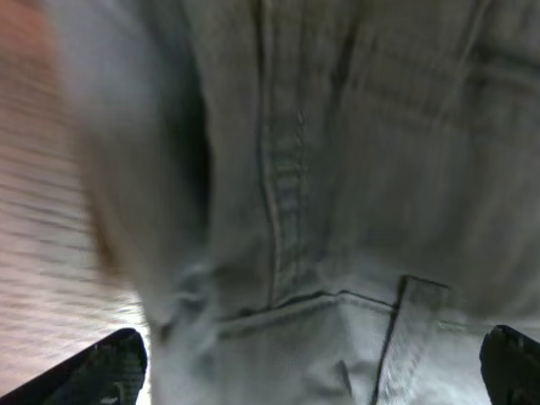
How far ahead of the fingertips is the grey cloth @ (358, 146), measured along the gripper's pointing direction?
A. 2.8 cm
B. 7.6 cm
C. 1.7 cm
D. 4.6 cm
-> D
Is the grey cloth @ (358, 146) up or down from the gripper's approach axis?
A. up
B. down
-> A
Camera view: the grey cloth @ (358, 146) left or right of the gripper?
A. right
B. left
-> A
